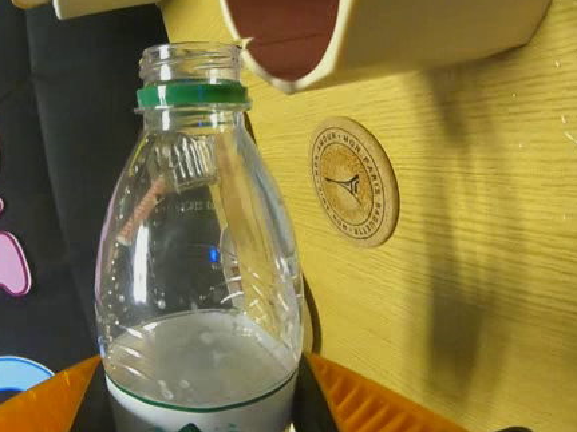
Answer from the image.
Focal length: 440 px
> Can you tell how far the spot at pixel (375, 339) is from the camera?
32.4 cm
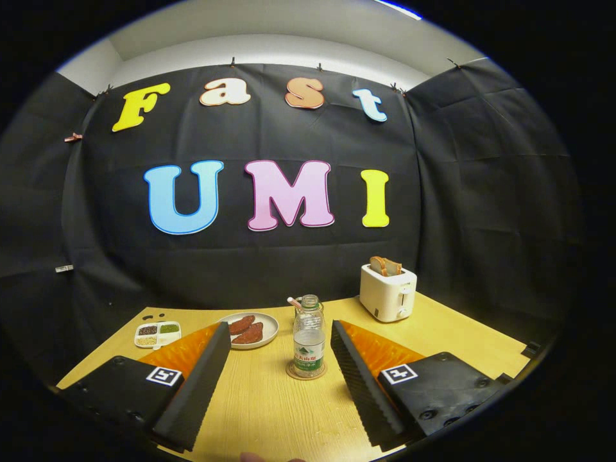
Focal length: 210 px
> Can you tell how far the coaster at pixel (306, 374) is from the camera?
33.0 cm
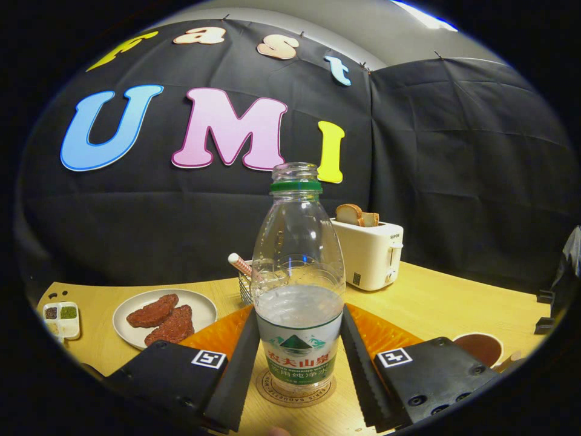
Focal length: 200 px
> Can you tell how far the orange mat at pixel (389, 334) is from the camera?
8.2 cm
